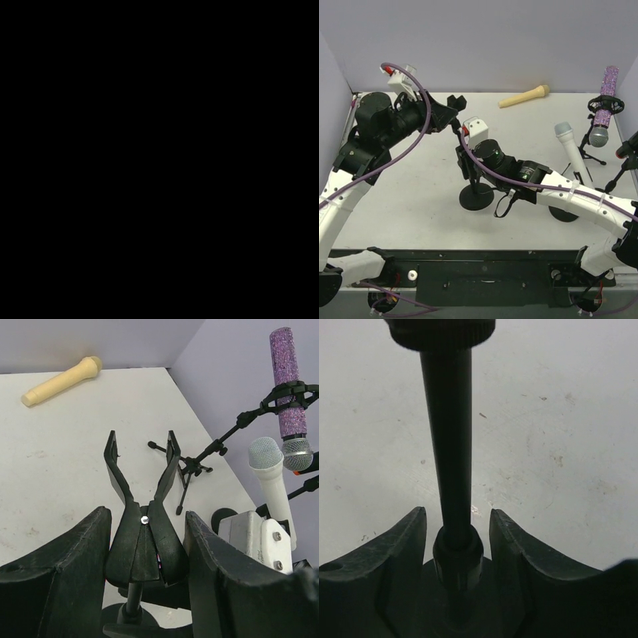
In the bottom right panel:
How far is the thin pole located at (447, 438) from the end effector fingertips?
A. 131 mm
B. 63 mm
B.
